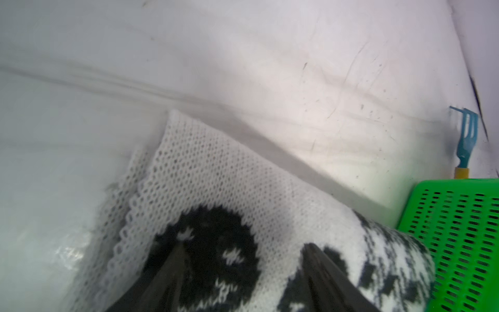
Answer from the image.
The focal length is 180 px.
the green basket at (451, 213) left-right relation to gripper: right
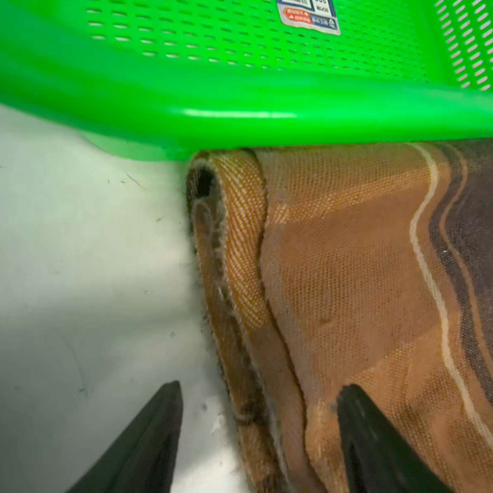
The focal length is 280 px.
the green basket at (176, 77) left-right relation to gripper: left
